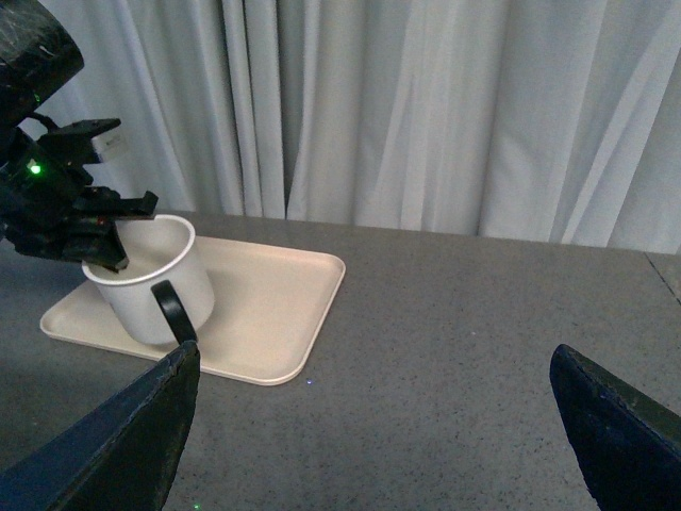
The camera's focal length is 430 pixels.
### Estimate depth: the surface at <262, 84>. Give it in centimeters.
around 56.4 centimeters

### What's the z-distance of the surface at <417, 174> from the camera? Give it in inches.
around 23.4 inches

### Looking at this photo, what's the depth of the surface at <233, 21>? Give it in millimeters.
around 517 millimeters

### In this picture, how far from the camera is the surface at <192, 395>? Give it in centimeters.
around 9.5 centimeters

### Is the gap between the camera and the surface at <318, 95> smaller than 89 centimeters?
yes

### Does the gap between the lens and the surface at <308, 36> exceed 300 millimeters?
yes

